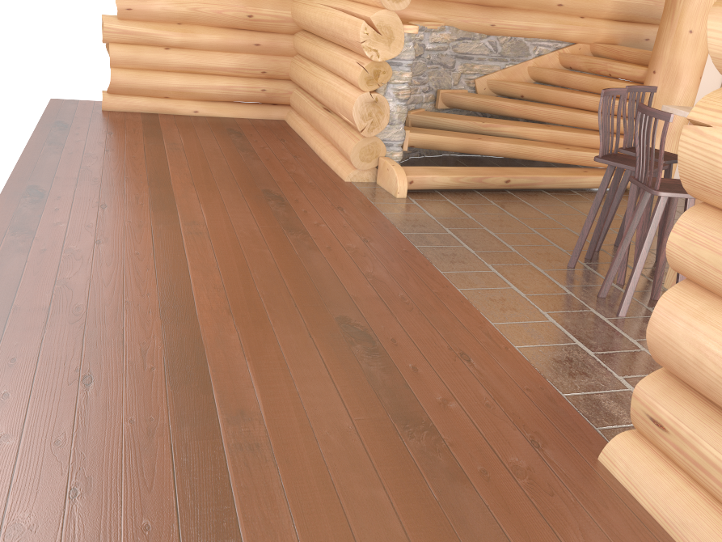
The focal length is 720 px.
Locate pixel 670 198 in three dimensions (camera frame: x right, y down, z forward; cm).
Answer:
(202, -47, 465)

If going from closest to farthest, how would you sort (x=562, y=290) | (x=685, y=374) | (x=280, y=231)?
(x=685, y=374) → (x=562, y=290) → (x=280, y=231)

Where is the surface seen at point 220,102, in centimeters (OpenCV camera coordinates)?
(-186, -223, 958)

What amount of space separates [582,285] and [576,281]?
0.06m

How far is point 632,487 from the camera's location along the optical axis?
9.65ft

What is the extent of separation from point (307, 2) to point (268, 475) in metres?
6.90

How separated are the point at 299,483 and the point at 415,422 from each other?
698 millimetres

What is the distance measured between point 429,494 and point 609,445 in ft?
2.91

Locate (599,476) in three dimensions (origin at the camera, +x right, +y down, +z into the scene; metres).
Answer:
(1.02, 0.88, 3.03)

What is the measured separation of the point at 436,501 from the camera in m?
2.78

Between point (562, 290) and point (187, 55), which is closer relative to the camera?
point (562, 290)

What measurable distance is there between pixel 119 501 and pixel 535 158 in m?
6.11

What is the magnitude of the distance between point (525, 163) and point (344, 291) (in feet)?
16.2

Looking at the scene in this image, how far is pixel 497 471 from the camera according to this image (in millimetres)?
2999

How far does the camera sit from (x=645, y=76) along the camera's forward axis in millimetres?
7814

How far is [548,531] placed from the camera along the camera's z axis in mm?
2685

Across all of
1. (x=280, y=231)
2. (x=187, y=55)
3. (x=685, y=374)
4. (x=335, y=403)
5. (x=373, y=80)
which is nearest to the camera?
(x=685, y=374)

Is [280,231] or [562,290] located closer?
[562,290]

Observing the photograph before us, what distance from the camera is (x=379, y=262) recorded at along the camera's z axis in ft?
16.9

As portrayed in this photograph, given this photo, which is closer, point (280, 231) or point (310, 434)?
point (310, 434)

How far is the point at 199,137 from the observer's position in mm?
8263

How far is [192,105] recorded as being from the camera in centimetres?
940

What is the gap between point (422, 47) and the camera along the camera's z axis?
7838mm
